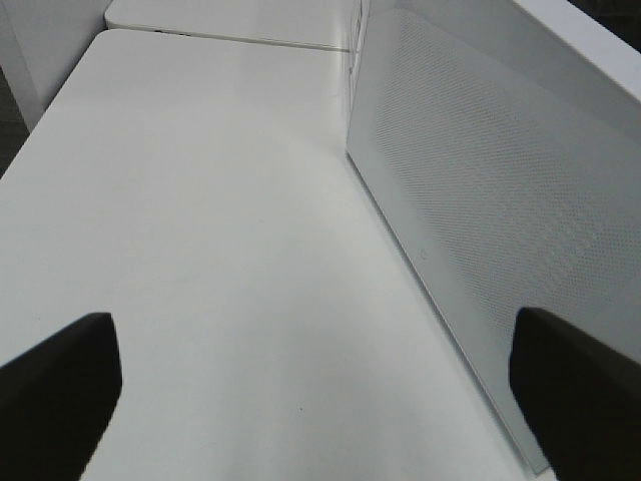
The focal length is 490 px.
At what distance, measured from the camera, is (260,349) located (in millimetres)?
401

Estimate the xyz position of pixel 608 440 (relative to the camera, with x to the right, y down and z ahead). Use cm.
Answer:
(5.1, 3.9, 8.7)

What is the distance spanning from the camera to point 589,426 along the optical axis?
93 millimetres

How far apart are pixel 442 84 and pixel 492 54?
0.190ft

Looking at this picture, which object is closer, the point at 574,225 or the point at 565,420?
the point at 565,420

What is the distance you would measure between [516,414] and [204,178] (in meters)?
0.365

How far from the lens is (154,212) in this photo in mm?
493

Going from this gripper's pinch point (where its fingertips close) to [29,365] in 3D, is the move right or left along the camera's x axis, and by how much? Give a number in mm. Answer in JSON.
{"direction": "left", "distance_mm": 52}

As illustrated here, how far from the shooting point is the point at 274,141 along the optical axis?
0.581 meters

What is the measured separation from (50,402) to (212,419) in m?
0.293

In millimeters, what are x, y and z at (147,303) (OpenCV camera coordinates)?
(-146, 72, 423)

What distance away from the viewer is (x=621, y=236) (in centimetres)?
24.2

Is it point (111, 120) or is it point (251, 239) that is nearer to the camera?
point (251, 239)

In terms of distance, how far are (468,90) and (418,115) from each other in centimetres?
6.9

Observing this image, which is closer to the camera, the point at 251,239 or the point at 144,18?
the point at 251,239

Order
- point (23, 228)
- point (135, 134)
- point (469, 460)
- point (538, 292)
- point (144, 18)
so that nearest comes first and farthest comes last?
1. point (538, 292)
2. point (469, 460)
3. point (23, 228)
4. point (135, 134)
5. point (144, 18)

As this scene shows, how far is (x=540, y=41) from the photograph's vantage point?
10.44 inches

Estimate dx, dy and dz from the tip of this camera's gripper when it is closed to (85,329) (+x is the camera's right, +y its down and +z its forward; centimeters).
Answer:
(-4.9, -0.8, -1.6)

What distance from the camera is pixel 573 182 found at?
10.38 inches

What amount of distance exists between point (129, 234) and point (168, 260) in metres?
0.050

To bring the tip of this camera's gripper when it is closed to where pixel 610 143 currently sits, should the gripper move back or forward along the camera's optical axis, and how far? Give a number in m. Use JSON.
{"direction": "forward", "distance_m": 0.116}

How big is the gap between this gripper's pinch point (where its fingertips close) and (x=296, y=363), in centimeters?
28.7

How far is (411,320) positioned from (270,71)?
41.2 centimetres

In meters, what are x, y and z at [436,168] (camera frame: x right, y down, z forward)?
(0.092, -0.039, 0.388)

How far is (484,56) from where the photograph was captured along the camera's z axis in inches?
12.20

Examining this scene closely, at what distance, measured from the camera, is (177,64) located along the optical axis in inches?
26.74

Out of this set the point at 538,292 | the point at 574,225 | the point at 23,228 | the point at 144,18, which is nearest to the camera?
the point at 574,225
